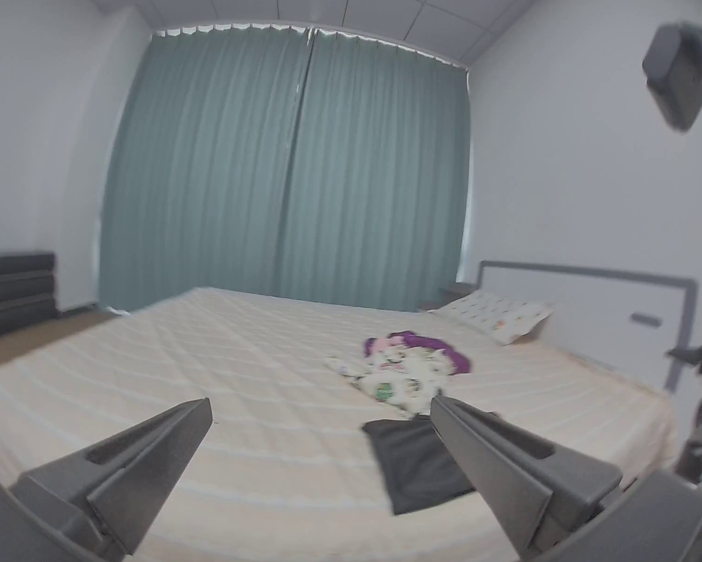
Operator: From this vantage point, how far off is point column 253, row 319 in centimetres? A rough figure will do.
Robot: Roughly 96 centimeters.
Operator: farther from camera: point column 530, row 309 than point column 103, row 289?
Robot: no
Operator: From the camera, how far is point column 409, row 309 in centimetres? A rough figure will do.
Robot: Around 211 centimeters.
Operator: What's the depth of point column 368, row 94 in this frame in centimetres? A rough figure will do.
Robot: Point column 368, row 94 sits about 182 centimeters away.
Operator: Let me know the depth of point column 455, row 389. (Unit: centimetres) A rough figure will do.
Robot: Close to 61 centimeters.
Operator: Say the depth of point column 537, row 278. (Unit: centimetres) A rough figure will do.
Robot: It's about 128 centimeters away.
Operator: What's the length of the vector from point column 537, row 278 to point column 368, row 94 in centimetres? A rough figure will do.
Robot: Roughly 194 centimeters in a straight line.
